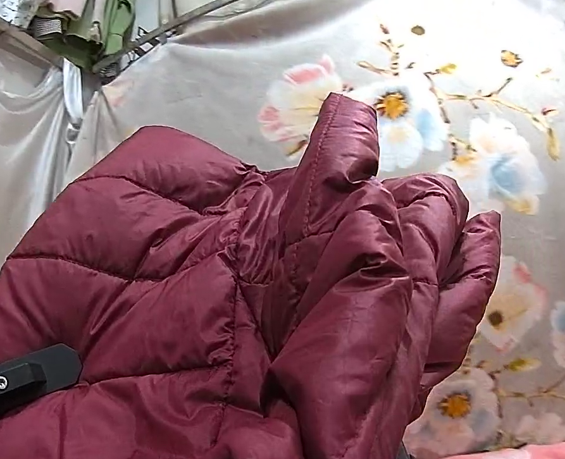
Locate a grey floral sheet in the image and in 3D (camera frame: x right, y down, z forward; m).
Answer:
(529, 208), at (0.477, -0.061, 0.658)

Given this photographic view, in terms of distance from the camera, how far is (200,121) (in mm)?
865

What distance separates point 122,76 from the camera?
0.991 meters

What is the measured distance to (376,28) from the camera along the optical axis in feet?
2.502

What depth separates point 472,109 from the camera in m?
0.701

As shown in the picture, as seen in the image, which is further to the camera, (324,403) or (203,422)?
(203,422)

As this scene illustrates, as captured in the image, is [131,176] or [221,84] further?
[221,84]

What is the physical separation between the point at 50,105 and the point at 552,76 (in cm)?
127.1

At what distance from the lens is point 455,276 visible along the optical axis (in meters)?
0.118

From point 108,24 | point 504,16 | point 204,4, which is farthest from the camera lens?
point 108,24

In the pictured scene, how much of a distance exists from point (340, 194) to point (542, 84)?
0.827 meters

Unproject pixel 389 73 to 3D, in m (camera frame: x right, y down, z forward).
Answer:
(0.210, -0.330, 0.743)

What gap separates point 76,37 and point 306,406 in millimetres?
1358

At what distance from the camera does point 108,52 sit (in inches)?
43.93

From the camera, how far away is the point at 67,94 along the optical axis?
100.7cm

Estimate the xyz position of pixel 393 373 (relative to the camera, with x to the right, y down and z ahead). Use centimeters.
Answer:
(2.6, 3.4, 8.6)

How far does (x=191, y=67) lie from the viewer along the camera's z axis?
0.896m

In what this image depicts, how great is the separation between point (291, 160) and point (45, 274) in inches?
25.32
